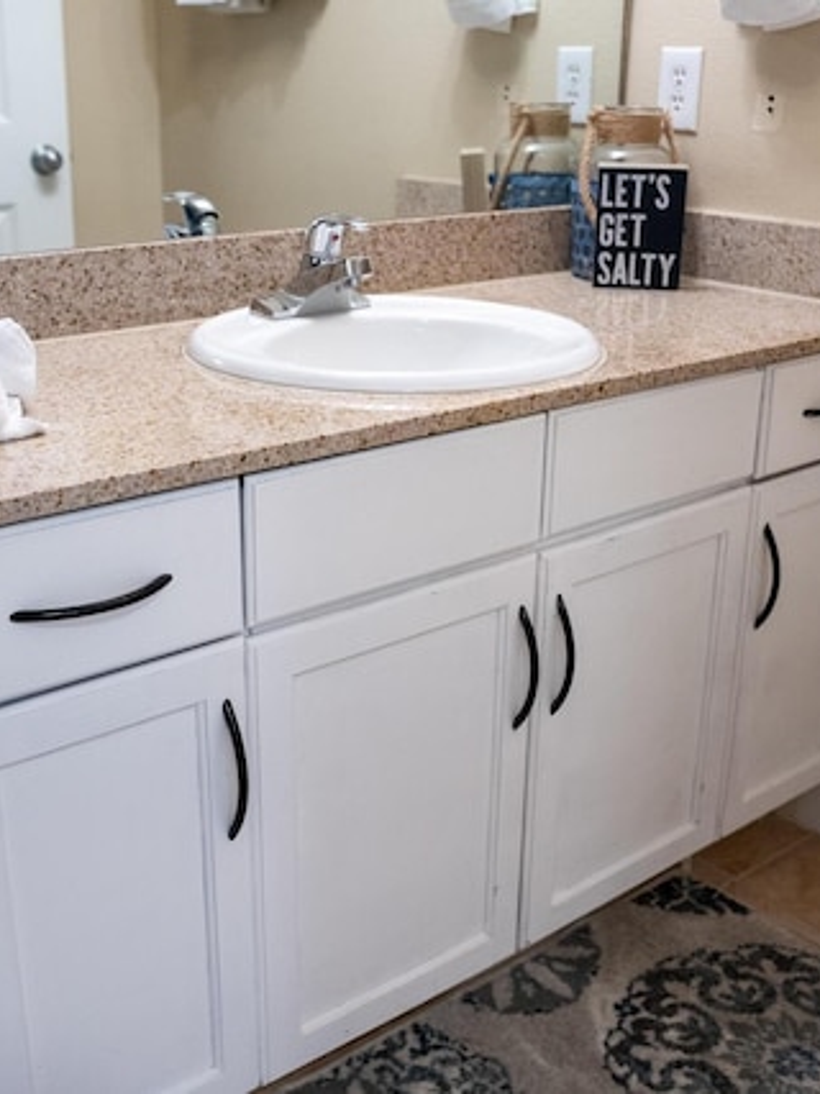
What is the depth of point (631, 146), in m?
2.084
